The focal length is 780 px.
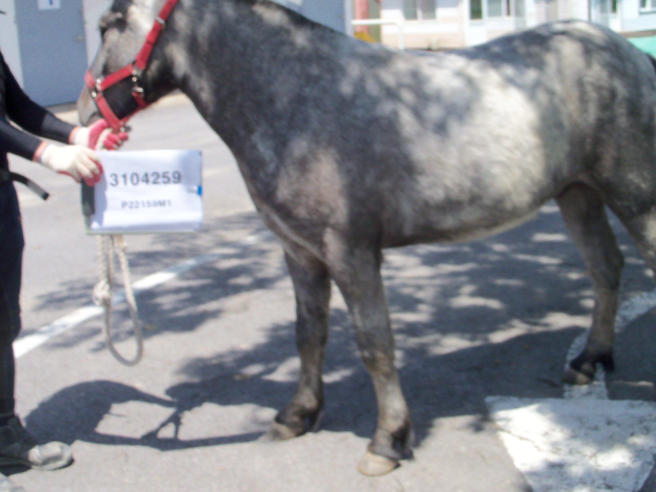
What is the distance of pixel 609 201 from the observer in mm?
3579

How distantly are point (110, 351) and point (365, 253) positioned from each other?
156 centimetres

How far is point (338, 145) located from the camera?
2991 mm

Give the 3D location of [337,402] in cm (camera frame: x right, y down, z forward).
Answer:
(5, 78, 393)

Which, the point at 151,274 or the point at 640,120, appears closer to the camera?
the point at 640,120

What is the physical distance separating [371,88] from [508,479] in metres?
1.66

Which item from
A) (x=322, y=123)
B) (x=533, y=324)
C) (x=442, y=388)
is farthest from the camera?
(x=533, y=324)

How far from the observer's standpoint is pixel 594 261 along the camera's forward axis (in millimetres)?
4009

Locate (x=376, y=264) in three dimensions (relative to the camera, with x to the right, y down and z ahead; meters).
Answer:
(0.20, 0.08, 3.16)

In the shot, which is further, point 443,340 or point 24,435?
point 443,340

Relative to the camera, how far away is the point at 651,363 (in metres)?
4.11

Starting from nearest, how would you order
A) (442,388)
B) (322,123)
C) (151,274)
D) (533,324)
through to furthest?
(322,123) → (442,388) → (533,324) → (151,274)

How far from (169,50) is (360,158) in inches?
34.9

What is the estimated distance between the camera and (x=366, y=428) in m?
3.66

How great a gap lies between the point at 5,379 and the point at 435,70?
2.28 meters

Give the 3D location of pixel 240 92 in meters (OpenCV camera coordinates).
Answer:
(-0.35, -0.62, 3.10)

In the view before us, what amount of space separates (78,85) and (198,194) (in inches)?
579

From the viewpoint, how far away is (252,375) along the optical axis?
4.30 m

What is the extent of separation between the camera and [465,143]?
311cm

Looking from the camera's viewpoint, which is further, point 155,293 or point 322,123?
point 155,293

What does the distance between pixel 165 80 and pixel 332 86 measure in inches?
27.5

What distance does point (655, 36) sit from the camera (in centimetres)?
3516

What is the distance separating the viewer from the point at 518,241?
6.55 m
